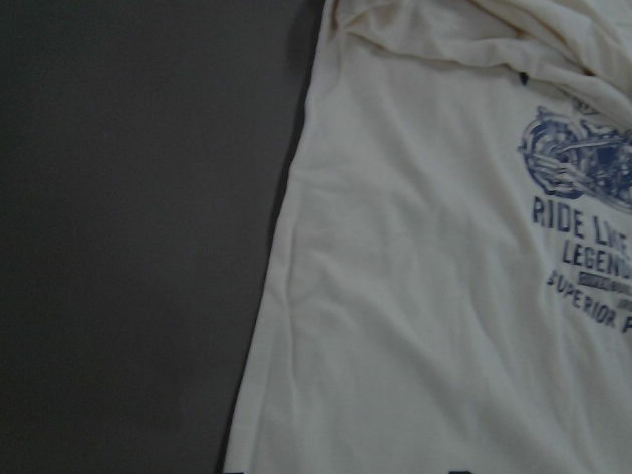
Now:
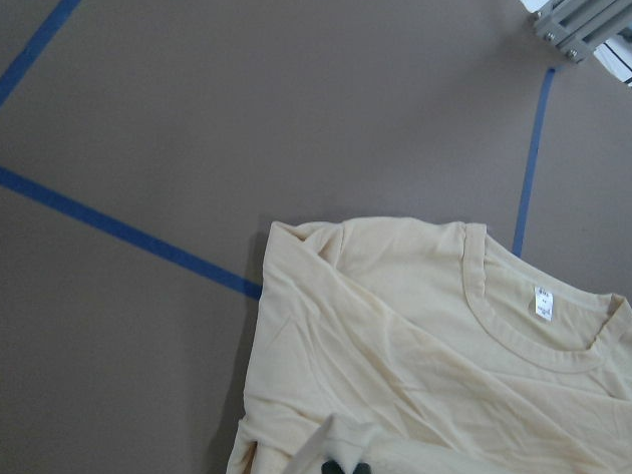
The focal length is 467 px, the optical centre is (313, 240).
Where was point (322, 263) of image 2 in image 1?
out of view
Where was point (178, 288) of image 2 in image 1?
out of view
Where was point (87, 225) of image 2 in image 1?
out of view
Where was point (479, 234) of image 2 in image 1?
out of view
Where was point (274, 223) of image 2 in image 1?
out of view
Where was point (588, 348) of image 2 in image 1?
out of view
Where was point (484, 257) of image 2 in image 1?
out of view
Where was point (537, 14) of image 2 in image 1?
out of view
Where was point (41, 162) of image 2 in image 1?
out of view
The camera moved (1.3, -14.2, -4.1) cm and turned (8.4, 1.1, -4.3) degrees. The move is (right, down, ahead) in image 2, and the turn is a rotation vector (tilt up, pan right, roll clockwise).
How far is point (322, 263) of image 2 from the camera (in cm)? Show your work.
In image 1: out of view, so can't triangulate
Estimated depth ≈ 33.5 cm
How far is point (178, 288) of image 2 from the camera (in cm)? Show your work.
In image 1: out of view, so can't triangulate
Estimated depth ≈ 29.7 cm
